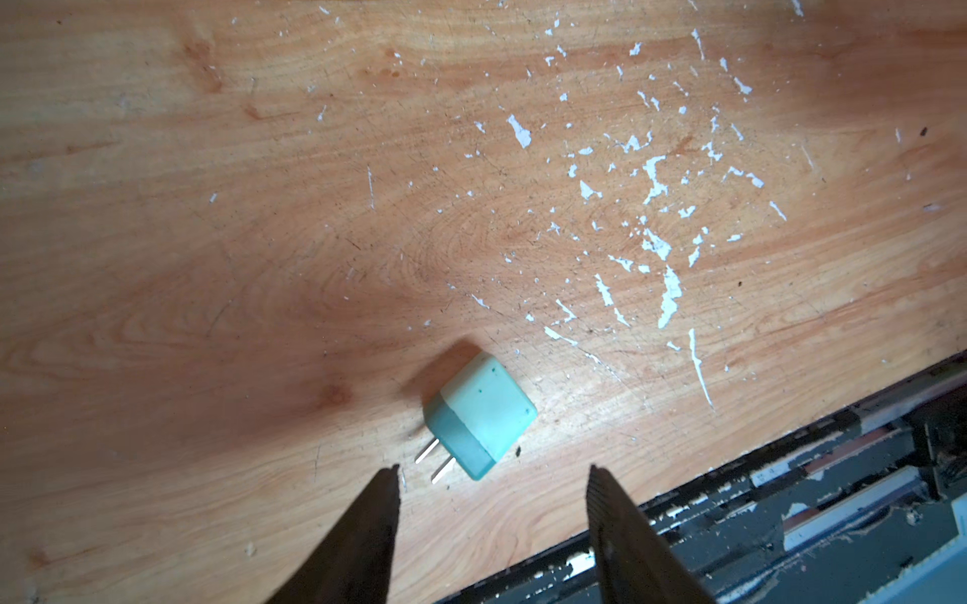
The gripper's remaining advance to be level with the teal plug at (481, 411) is 6.0cm.
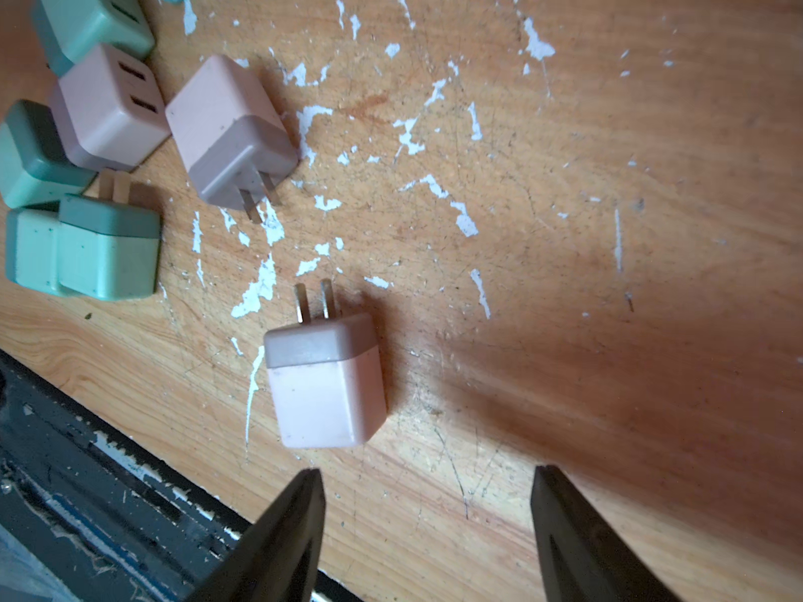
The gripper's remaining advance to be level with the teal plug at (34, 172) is 12.5cm.
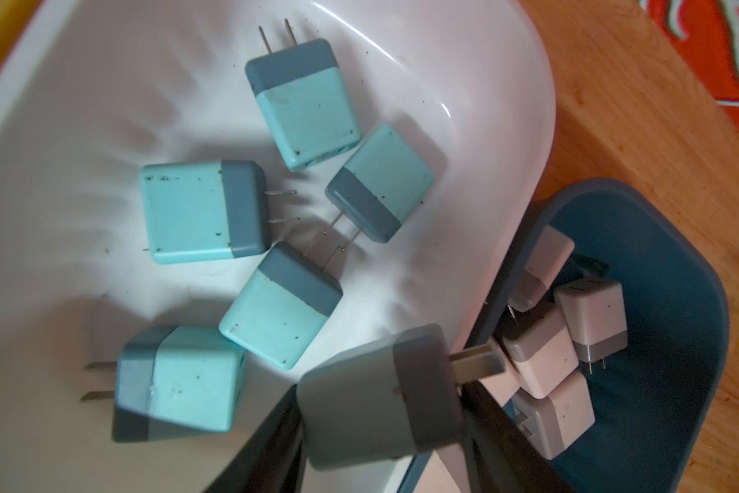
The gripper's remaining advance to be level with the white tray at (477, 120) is 10.0cm.
